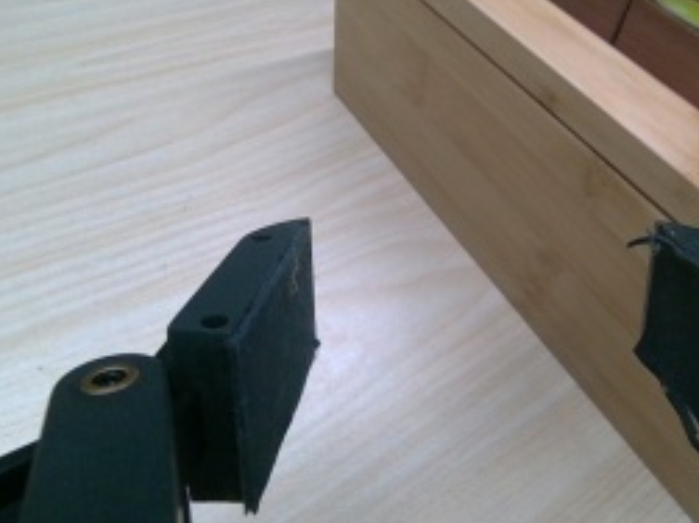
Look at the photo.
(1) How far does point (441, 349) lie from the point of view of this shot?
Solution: 19.5 centimeters
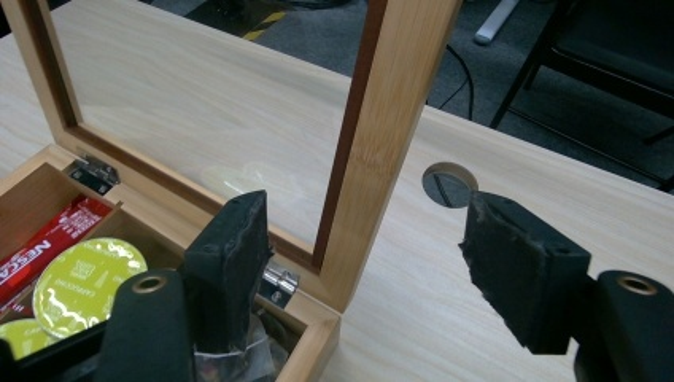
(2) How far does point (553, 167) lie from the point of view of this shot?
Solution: 32.0 centimeters
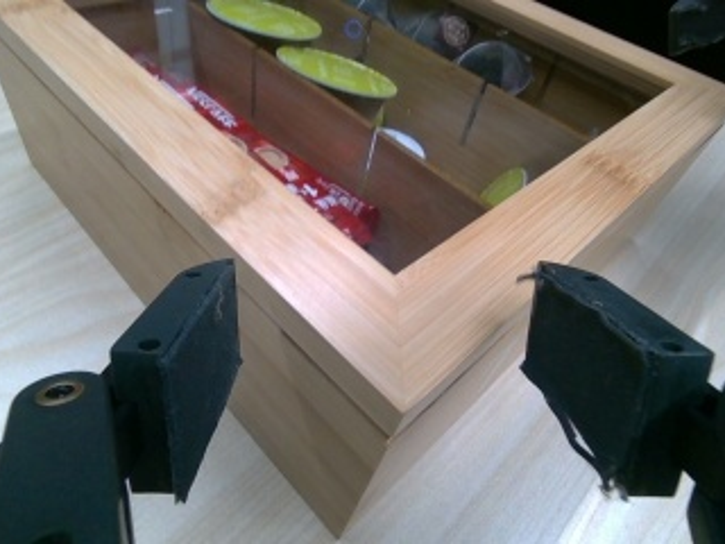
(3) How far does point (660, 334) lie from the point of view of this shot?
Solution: 7.1 centimeters
